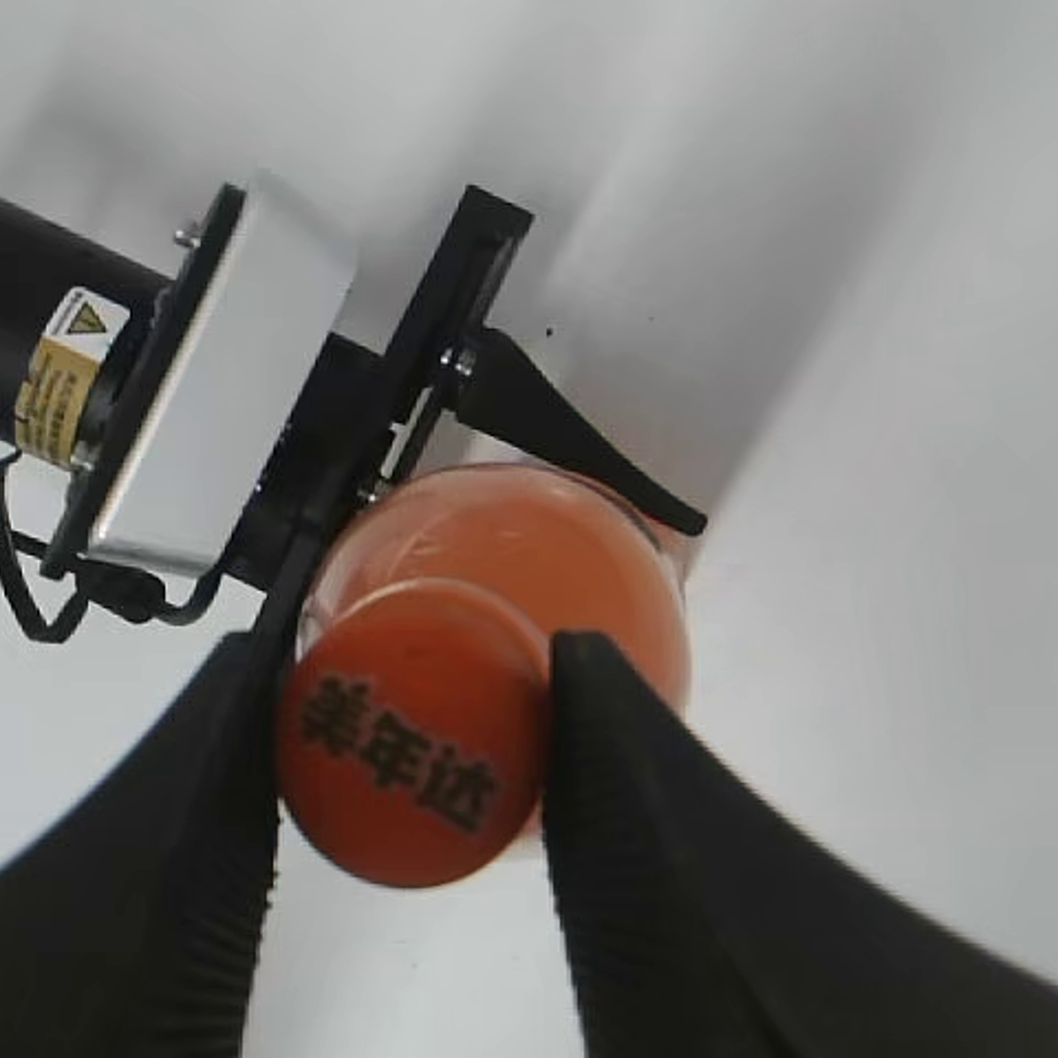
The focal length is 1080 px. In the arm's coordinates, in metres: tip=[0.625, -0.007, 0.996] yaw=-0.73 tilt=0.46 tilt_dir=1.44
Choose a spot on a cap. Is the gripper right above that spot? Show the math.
Cap: at (413, 761)
Where the gripper would land: (417, 719)
Gap right in the image ≈ 0.003 m
Gap up in the image ≈ -0.002 m
Image right, in the arm's axes = (cos(yaw), sin(yaw)) = (cos(-0.73), sin(-0.73)) = (0.745, -0.667)
Image up, in the arm's axes = (-sin(yaw), cos(yaw)) = (0.667, 0.745)
Move = gap right * image right + gap up * image up = 0.003 * (0.745, -0.667) + (-0.002) * (0.667, 0.745) = (0.001, -0.003) m
Target = tip + move = (0.625, -0.007) + (0.001, -0.003) = (0.626, -0.010) m
Distance to move = sqrt(0.001^2 + (-0.003)^2) = 0.003 m
Lined up (within 0.02 m)? 0.003 < 0.02, so yes
